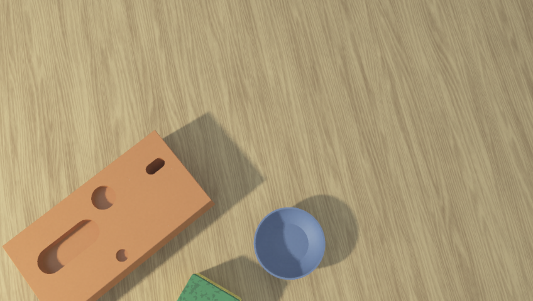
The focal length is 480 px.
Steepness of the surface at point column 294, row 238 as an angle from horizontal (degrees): 0
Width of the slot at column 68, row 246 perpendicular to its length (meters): 0.03
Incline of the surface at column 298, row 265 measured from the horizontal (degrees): 35
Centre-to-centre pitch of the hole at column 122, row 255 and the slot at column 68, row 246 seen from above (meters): 0.06
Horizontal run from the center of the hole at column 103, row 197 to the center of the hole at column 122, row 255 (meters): 0.07
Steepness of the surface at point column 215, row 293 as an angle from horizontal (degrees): 0
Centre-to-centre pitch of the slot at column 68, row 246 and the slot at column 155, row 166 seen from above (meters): 0.13
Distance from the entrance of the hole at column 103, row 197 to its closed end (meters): 0.01
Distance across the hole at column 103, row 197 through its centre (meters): 0.03
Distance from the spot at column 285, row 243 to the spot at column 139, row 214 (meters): 0.17
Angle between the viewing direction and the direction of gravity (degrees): 13
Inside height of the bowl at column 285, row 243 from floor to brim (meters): 0.02
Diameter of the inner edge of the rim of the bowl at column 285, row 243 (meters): 0.08
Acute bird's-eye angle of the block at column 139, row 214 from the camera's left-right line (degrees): 40
